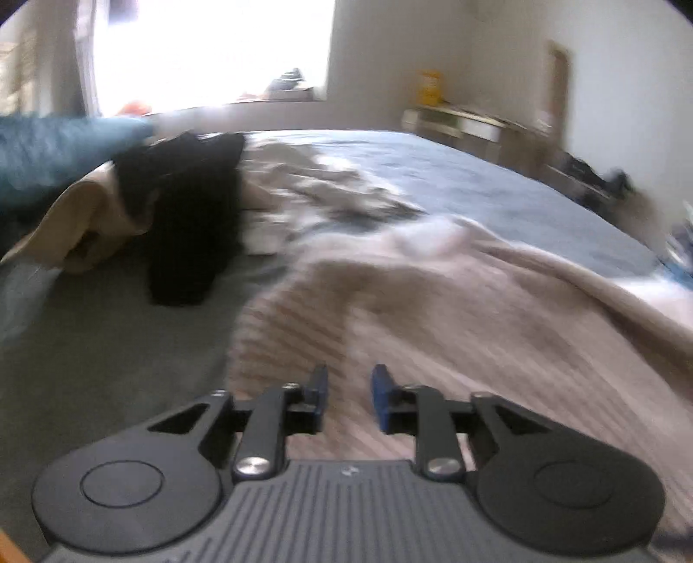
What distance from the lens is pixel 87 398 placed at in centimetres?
17.1

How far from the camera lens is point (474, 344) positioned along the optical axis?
222 millimetres

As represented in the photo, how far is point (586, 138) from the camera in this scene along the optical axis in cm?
141.5

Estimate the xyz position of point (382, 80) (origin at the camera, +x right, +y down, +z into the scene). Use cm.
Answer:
(24.8, -161.2, 199.7)

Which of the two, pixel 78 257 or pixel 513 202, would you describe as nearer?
pixel 78 257

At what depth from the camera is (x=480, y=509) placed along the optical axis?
4.7 centimetres

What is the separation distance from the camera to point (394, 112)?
2.15m

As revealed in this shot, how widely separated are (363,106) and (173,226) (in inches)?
87.05

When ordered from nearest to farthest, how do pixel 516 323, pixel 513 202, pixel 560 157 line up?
pixel 516 323 < pixel 513 202 < pixel 560 157

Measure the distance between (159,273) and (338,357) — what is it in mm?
210

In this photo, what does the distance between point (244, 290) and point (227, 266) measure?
52 millimetres

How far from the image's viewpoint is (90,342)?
0.21 meters

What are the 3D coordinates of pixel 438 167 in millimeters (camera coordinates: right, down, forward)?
(239, -349, 791)

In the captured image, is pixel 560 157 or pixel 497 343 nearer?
pixel 497 343

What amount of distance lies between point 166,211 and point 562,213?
0.79m

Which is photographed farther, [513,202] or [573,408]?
[513,202]

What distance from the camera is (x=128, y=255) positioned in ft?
1.07

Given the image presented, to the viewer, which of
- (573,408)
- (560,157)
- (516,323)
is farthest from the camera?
(560,157)

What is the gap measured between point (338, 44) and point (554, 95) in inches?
59.09

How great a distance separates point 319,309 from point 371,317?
3.7cm

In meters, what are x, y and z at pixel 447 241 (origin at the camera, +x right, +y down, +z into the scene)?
(0.100, -0.059, 0.317)

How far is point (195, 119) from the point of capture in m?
1.69

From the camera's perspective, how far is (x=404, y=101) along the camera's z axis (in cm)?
212.6
